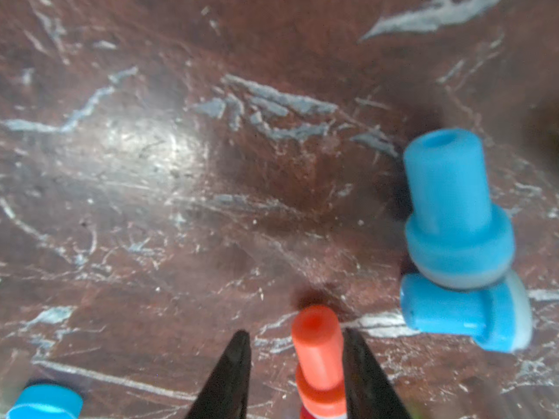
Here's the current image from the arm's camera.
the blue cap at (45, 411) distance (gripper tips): 0.125 metres
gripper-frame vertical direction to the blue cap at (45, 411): down
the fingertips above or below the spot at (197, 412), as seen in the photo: above
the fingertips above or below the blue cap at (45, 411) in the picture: above
